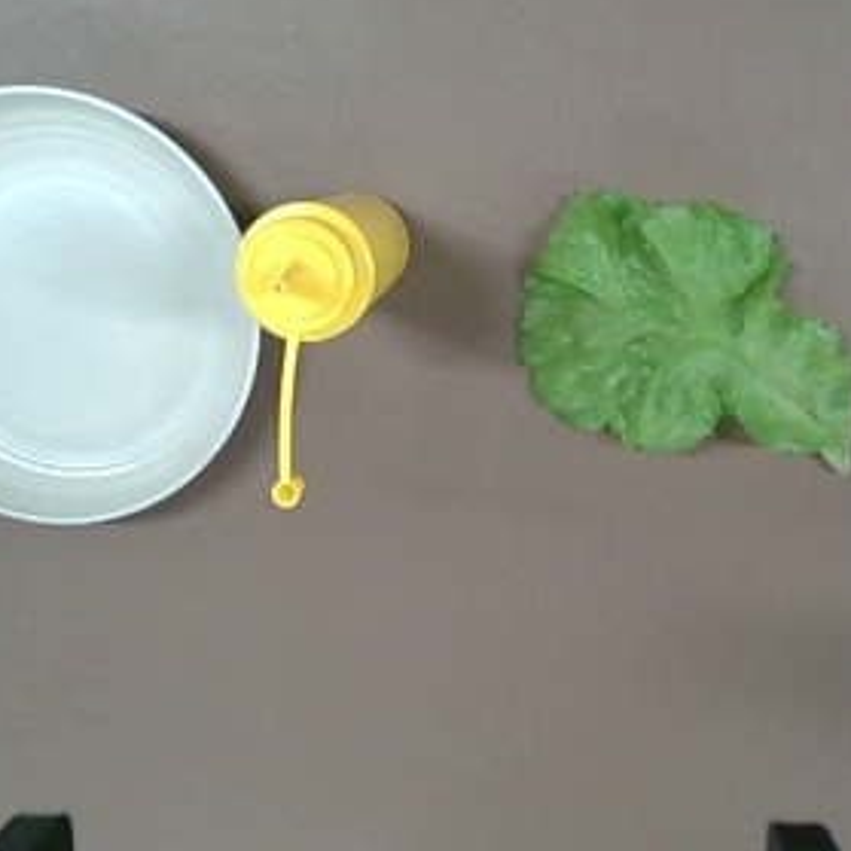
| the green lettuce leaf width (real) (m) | 0.15 |
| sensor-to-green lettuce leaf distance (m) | 0.53 |
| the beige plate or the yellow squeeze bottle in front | yellow squeeze bottle |
